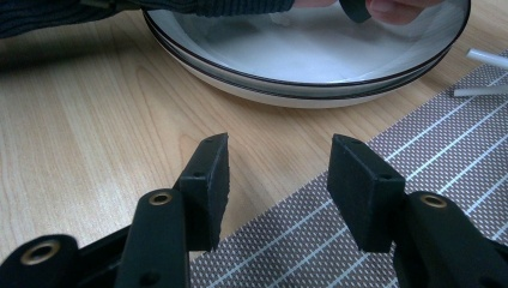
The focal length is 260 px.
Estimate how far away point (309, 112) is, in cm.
14.3
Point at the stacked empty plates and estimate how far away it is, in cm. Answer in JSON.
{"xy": [300, 66], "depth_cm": 15.0}
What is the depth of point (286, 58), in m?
0.15
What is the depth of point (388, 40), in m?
0.15
